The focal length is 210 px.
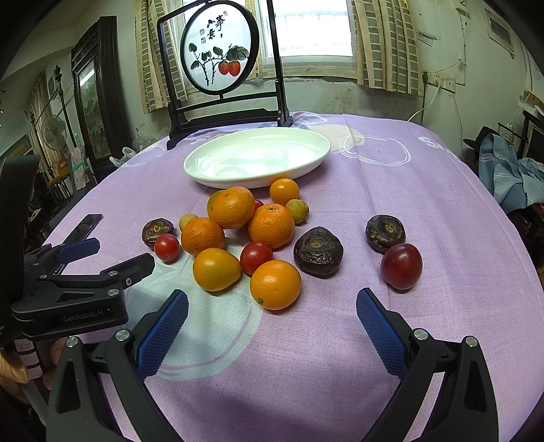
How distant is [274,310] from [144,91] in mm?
1422

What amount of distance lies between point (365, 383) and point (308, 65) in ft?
4.04

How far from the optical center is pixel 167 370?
123 mm

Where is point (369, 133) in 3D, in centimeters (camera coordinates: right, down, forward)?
(22.8, -23.3, 41.8)

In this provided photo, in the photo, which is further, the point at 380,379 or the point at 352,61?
the point at 352,61

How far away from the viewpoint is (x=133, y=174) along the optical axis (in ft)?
1.40

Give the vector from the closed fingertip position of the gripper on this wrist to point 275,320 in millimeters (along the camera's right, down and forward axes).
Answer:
(1, 33, 25)

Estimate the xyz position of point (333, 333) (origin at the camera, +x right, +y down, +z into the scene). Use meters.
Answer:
(0.045, 0.076, 0.139)

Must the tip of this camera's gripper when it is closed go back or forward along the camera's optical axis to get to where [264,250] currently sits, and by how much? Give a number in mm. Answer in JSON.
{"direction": "forward", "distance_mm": 52}

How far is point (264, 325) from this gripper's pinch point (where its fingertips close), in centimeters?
4.3

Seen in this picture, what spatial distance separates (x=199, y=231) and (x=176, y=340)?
0.334ft

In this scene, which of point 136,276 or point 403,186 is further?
point 403,186

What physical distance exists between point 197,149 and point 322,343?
39.7 cm

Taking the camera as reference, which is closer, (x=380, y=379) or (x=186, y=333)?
(x=380, y=379)

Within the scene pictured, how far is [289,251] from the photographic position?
0.20m

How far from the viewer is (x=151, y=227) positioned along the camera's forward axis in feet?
0.75

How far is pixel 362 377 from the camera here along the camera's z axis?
0.357ft

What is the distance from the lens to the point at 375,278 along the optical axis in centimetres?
17.0

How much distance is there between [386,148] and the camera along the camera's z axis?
0.36m

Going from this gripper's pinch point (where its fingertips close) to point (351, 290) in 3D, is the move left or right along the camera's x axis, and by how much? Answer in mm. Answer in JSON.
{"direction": "right", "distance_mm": 65}

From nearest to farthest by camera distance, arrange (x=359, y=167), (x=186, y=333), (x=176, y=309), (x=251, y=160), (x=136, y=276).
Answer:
(x=176, y=309)
(x=136, y=276)
(x=186, y=333)
(x=359, y=167)
(x=251, y=160)

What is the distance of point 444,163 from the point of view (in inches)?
11.89

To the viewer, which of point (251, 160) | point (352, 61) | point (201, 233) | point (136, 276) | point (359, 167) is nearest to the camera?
point (136, 276)

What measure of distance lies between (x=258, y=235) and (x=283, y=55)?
116.2 cm

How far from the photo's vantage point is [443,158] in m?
0.32

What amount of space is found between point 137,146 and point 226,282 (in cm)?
171.8

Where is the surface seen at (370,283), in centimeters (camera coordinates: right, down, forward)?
(8.6, 4.5, 16.7)
